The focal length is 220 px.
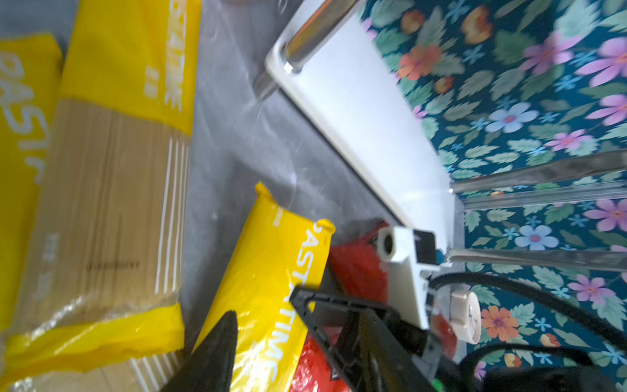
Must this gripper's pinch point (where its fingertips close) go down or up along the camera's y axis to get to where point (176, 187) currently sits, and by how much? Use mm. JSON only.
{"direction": "up", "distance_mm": 59}

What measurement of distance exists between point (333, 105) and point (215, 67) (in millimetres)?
139

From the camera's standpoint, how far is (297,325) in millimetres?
187

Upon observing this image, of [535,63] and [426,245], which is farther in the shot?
[535,63]

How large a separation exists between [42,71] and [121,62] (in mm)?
42

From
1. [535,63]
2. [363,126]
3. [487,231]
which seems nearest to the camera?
[363,126]

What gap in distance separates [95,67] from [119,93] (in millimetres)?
19

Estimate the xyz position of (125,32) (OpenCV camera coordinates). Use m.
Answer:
(-0.130, -0.116, 0.163)

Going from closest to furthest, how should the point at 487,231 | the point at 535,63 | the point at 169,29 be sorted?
the point at 169,29 → the point at 535,63 → the point at 487,231

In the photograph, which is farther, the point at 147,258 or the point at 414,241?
the point at 414,241

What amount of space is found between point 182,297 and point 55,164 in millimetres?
126

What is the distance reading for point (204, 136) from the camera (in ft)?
0.736

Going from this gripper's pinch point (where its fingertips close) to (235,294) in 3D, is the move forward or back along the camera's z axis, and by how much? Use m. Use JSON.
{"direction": "forward", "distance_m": 0.083}

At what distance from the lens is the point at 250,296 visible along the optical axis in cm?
17.8

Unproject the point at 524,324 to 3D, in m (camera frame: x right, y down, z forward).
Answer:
(0.637, 0.334, 0.620)

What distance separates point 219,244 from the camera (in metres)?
0.219

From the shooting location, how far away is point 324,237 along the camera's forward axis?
206 millimetres

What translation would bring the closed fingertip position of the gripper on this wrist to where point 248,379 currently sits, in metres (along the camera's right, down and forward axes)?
(-0.039, 0.078, 0.072)

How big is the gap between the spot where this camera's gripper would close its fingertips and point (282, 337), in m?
0.104

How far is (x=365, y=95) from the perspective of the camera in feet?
1.034

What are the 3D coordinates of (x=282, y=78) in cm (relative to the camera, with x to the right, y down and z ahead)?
(-1.9, -11.5, 22.5)

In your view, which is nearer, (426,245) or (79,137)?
(79,137)

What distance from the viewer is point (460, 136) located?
59.8cm

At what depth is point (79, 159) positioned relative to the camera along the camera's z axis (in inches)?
5.30

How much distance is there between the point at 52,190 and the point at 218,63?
0.619ft

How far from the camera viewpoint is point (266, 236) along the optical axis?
0.191 metres

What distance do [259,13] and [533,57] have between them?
1.662 ft
